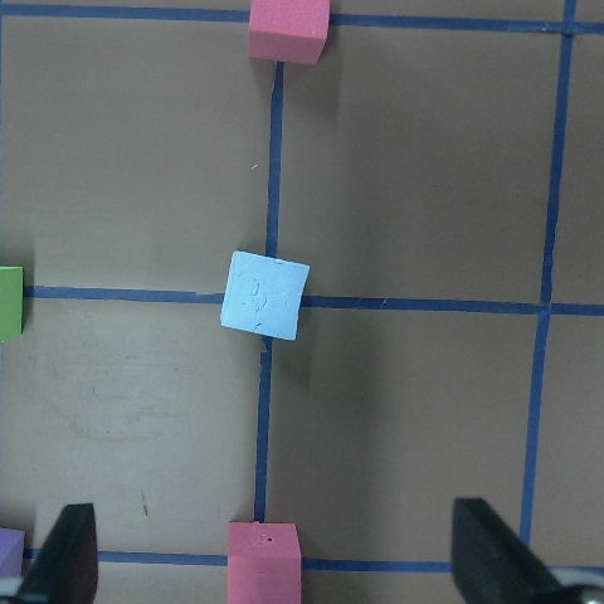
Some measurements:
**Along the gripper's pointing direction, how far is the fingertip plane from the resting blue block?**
30.1 cm.

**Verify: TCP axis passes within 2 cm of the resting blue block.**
Nope.

